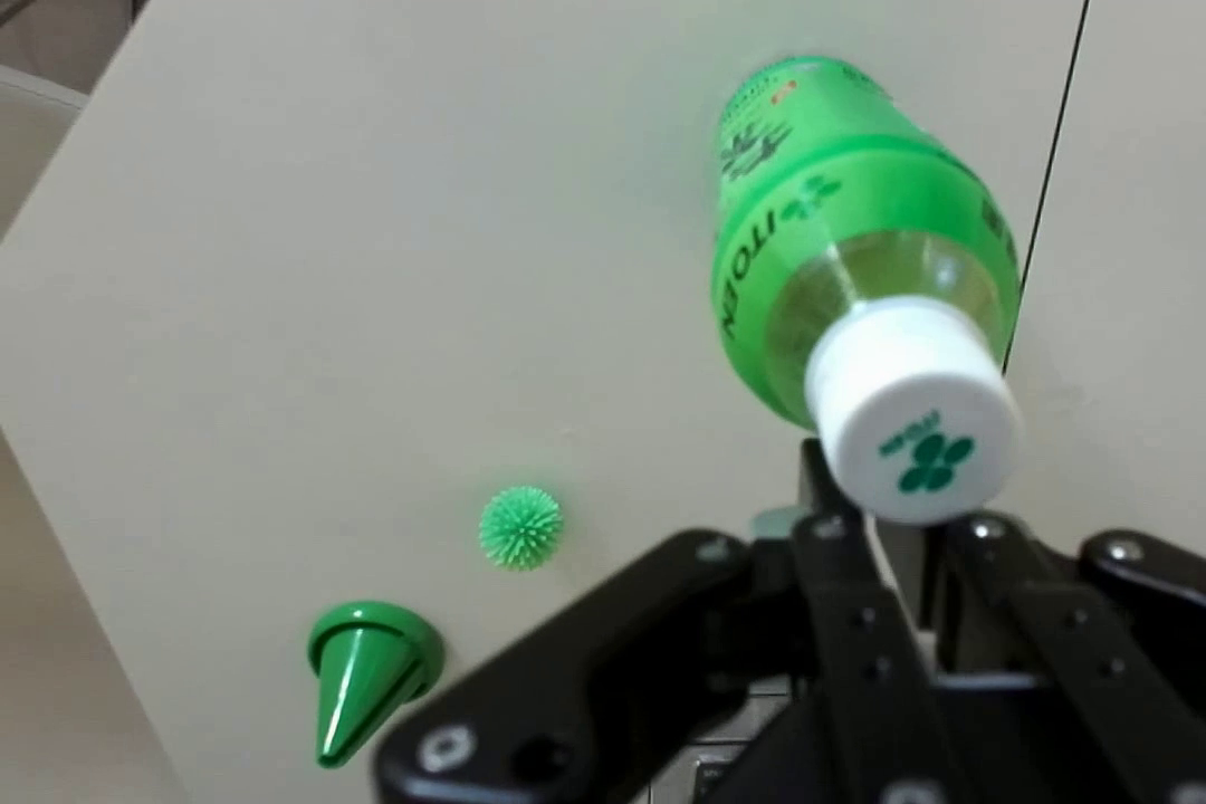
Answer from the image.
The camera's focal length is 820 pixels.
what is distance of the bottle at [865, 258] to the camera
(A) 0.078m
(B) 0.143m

(B)

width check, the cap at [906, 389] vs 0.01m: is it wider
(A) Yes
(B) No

(A)

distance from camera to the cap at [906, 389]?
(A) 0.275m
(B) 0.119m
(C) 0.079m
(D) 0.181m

(B)

